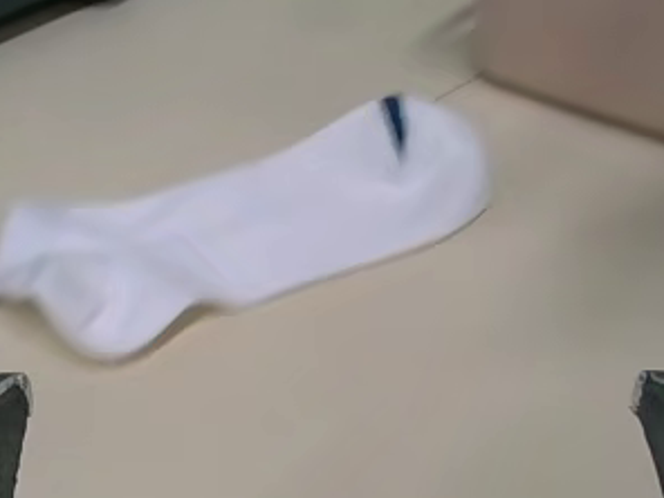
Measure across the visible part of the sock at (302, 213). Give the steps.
Physical size ~ 21.3 cm
Endpoints: (6, 300), (486, 160)
Size in the image = sqrt((486 - 6)**2 + (300 - 160)**2) = 500 px
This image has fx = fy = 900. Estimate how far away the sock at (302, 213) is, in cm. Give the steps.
Distance = focal length * physical size / size in the image = 900 * 21.3 / 500 = 38.3 cm
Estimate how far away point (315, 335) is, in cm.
32.6
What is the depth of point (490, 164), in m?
0.412
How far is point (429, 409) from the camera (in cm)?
29.3
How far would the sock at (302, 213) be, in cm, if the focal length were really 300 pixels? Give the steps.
Distance = focal length * physical size / size in the image = 300 * 21.3 / 500 = 12.8 cm
